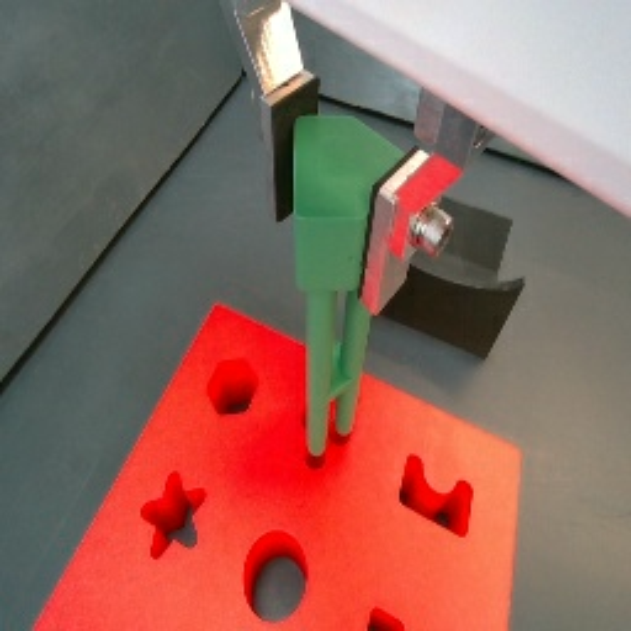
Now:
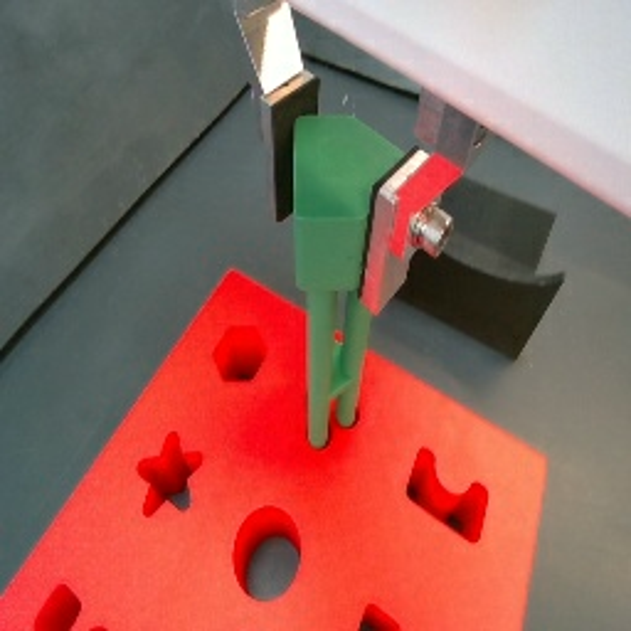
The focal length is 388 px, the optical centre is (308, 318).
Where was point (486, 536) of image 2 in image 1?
[473, 528]
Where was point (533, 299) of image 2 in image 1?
[498, 303]
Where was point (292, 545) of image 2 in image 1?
[295, 564]
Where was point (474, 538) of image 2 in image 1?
[463, 532]
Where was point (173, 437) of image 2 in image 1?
[174, 477]
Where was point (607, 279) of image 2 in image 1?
[560, 274]
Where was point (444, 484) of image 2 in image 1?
[433, 486]
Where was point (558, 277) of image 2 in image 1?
[519, 281]
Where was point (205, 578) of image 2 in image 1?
[218, 609]
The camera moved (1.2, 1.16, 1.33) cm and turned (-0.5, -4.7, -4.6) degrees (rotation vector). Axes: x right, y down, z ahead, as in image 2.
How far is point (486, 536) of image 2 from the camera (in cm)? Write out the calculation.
Same point in image 1: (473, 528)
Lens distortion: small, but non-square pixels can throw off triangulation
Depth by eye: about 20.0 cm
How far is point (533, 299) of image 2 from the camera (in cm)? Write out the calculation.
Same point in image 1: (498, 303)
Lens distortion: small
With the camera's turn undone = (498, 303) rotated by (0.5, 4.7, 4.6) degrees = (540, 316)
Parallax in y = 316 - 299 = 17 px
Pixels from centre = 316 - 318 = -2 px
Depth = (focal length * move down - pixels from centre * move ahead) / parallax = (388 * 1.16 - (-2) * 1.33) / 17 = (450.08 - (-2.66)) / 17 = 452.74 / 17 = 26.6 cm
